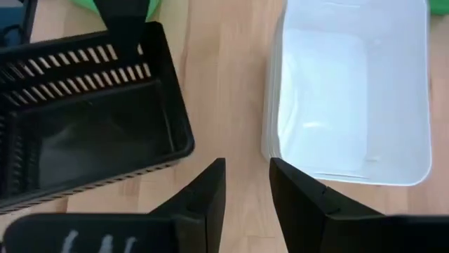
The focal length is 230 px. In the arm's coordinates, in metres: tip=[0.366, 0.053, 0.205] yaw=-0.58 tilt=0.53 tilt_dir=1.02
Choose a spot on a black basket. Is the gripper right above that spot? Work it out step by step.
Black basket: at (95, 126)
Where the gripper would land: (235, 168)
Error right in the image ≈ -0.128 m
Error up in the image ≈ 0.036 m
Image right, in the arm's axes = (cos(yaw), sin(yaw)) = (cos(-0.58), sin(-0.58)) = (0.836, -0.548)
Image up, in the arm's axes = (-sin(yaw), cos(yaw)) = (0.548, 0.836)
Move = error right × image right + error up × image up = -0.128 × (0.836, -0.548) + 0.036 × (0.548, 0.836) = (-0.087, 0.100) m
Goal = tip + move = (0.366, 0.053) + (-0.087, 0.100) = (0.279, 0.153) m
Distance to move = √((-0.087)² + 0.100²) = 0.133 m
Lined up (within 0.02 m)? 0.133 ≥ 0.02, so no
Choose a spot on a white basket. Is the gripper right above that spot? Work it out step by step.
White basket: at (346, 118)
Where the gripper would land: (235, 168)
Error right in the image ≈ 0.153 m
Error up in the image ≈ 0.066 m
Image right, in the arm's axes = (cos(yaw), sin(yaw)) = (cos(-0.58), sin(-0.58)) = (0.836, -0.548)
Image up, in the arm's axes = (-sin(yaw), cos(yaw)) = (0.548, 0.836)
Move = error right × image right + error up × image up = 0.153 × (0.836, -0.548) + 0.066 × (0.548, 0.836) = (0.164, -0.029) m
Goal = tip + move = (0.366, 0.053) + (0.164, -0.029) = (0.530, 0.024) m
Distance to move = √(0.164² + (-0.029)²) = 0.167 m
Lined up (within 0.02 m)? 0.167 ≥ 0.02, so no
